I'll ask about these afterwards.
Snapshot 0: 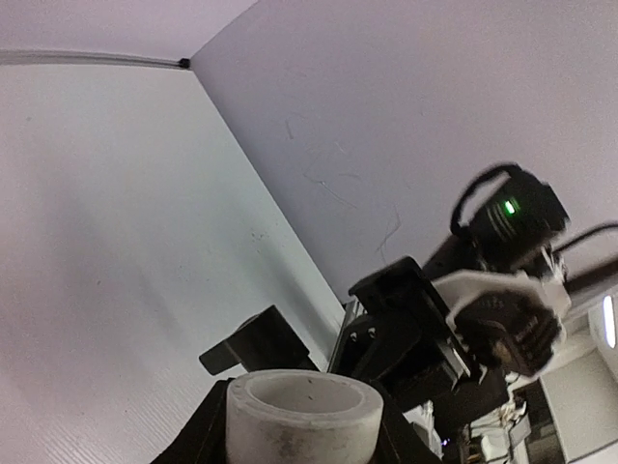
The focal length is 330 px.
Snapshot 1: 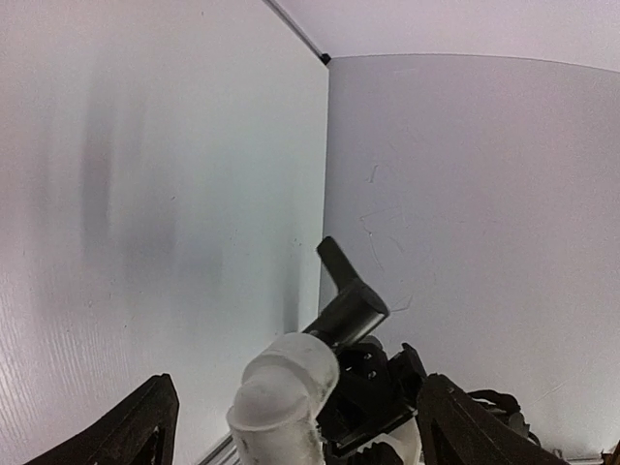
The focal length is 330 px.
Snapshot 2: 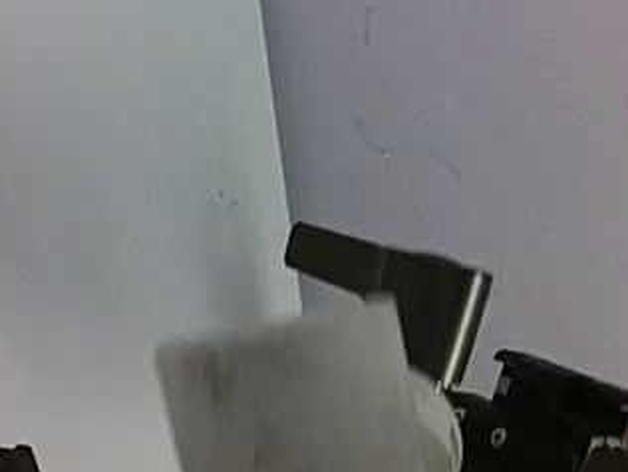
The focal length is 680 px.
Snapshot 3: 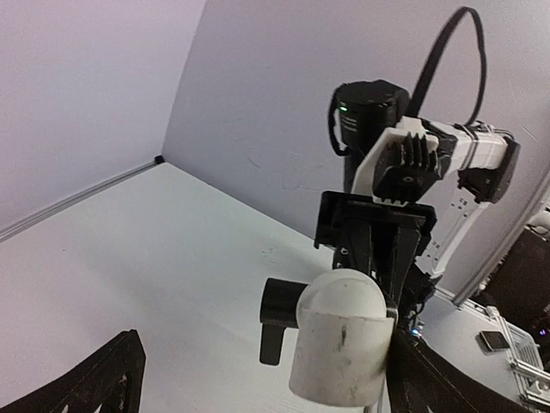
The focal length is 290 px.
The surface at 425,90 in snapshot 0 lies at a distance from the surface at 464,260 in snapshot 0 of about 51 centimetres.
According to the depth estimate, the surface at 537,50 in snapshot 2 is 66 centimetres from the camera.
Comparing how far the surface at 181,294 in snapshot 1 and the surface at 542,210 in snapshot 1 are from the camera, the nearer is the surface at 181,294 in snapshot 1.
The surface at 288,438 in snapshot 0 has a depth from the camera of 6 centimetres.
